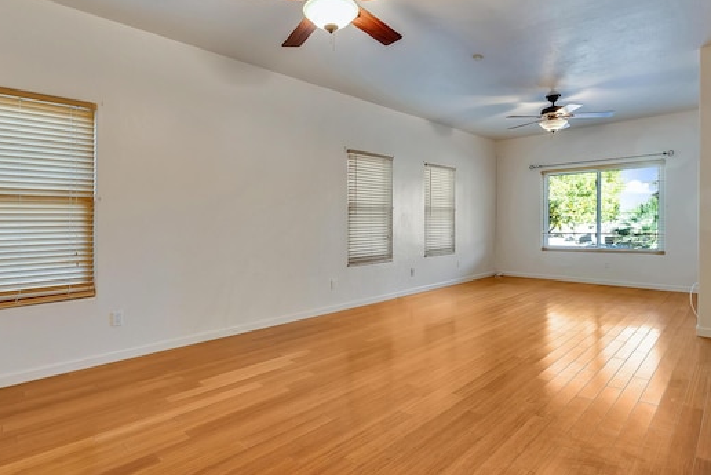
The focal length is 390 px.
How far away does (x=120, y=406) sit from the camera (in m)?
2.37

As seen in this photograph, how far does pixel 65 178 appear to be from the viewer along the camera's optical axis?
2.94 m

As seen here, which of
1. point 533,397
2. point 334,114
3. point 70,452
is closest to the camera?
point 70,452

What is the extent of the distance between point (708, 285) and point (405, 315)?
303cm

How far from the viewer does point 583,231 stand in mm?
7484

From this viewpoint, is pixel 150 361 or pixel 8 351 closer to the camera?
pixel 8 351

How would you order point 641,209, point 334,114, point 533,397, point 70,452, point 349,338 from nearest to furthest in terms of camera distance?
point 70,452 → point 533,397 → point 349,338 → point 334,114 → point 641,209

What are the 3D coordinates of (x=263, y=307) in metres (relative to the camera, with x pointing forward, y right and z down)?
(4.23, -1.03, 0.78)

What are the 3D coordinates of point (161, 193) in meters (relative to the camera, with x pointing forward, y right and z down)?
(3.44, -1.76, -0.40)

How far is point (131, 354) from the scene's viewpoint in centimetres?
323

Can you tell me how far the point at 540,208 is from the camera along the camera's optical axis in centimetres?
793

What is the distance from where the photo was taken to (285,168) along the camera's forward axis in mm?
4454

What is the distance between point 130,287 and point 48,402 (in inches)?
41.7

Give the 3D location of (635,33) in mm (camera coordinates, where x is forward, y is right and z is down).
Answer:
(3655, 2539, -1849)

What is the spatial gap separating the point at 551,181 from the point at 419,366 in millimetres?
6260

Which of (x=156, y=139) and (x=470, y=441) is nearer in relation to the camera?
(x=470, y=441)

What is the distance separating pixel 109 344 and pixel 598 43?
17.2 feet

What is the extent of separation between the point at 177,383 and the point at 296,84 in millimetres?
3456

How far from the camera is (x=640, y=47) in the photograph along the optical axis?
13.0 feet

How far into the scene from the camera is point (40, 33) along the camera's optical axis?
9.29 ft

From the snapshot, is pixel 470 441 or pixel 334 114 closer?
pixel 470 441

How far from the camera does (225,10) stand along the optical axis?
9.97 feet

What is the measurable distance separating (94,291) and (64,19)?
6.98 ft
